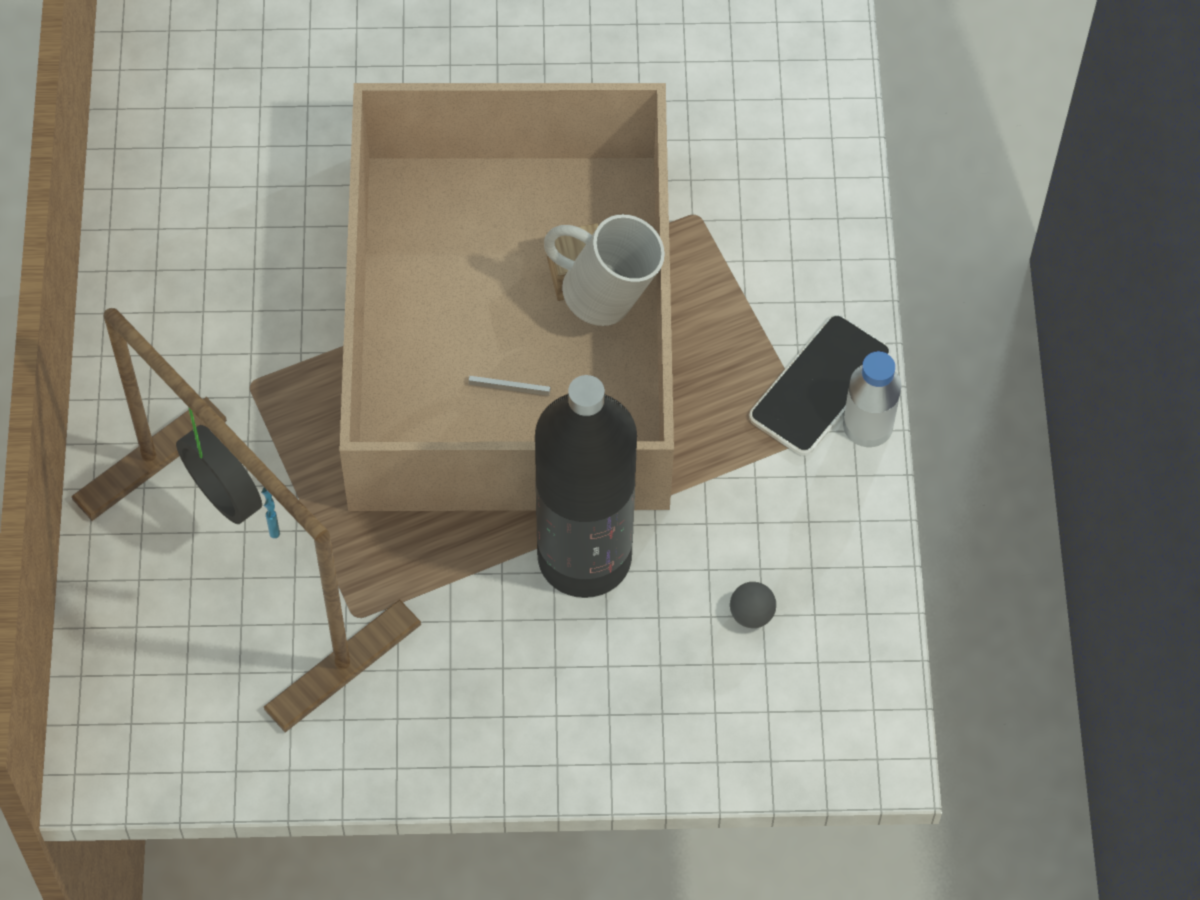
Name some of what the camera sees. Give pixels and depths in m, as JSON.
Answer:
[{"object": "ball", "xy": [753, 604], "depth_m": 2.669}, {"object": "phone", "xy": [815, 386], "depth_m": 2.814}]

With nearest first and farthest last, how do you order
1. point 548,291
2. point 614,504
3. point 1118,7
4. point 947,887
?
point 614,504
point 548,291
point 1118,7
point 947,887

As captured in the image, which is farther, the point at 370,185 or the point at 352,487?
the point at 370,185

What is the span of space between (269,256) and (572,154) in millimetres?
317

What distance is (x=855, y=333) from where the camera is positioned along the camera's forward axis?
2842 mm

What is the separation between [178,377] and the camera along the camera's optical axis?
2506 millimetres

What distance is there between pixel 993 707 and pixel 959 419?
375 millimetres

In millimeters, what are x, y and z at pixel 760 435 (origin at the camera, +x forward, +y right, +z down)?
(2797, 152, -14)

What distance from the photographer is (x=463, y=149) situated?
9.596ft

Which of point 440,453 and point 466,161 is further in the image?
point 466,161

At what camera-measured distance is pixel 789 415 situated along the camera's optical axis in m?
2.798

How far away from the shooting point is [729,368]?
2831 millimetres

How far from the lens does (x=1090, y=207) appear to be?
3.244 metres

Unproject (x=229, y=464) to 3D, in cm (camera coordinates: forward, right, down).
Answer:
(260.6, -32.7, 1.3)

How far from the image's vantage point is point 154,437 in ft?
9.112

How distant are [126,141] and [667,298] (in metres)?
0.603

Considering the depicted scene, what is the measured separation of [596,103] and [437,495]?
1.392 ft

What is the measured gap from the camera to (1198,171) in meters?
2.710
